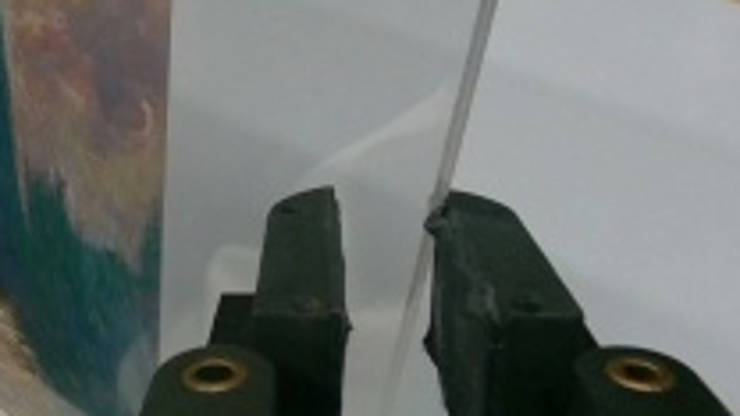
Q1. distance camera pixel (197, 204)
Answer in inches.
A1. ~4 in.

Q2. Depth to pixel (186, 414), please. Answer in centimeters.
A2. ~6 cm.

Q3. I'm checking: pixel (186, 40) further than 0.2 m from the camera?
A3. No.

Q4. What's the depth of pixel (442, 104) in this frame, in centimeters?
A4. ~8 cm.

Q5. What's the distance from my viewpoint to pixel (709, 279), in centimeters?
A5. ~30 cm.

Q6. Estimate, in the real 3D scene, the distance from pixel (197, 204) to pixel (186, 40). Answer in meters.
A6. ~0.02 m.

